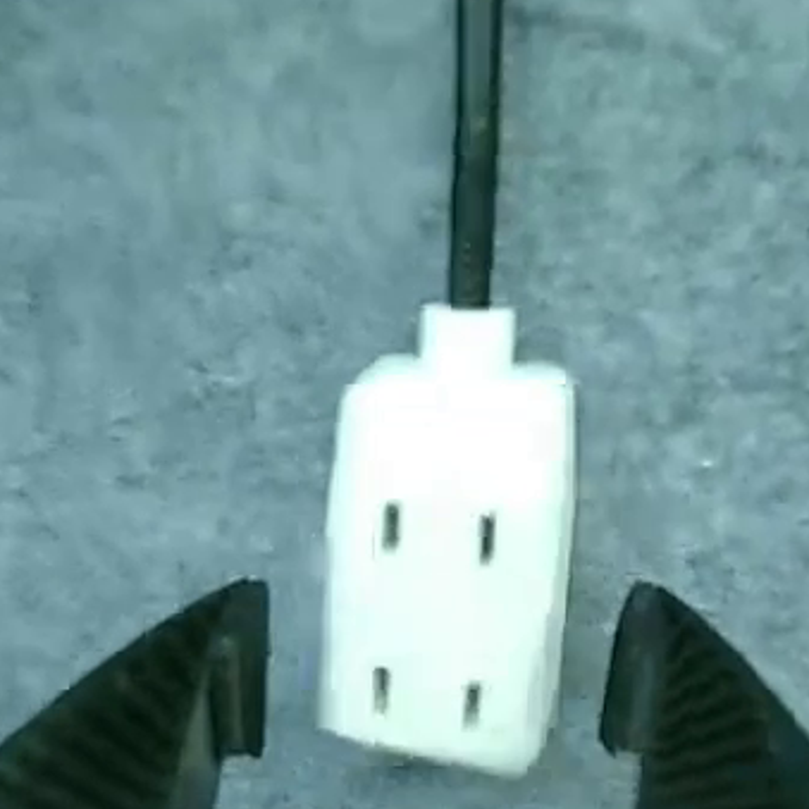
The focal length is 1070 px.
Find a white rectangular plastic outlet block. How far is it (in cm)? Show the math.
Position in the image: (452, 542)
Opposite edges: (433, 760), (465, 307)
Size in the image = √((465 - 433)² + (760 - 307)²) = 454 px
Actual size ≈ 5.8 cm
Distance = focal length · actual size / size in the image = 1070 · 5.8 / 454 = 13.7 cm
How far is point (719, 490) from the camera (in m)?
0.14
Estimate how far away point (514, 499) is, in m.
0.13
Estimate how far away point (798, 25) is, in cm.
12.3
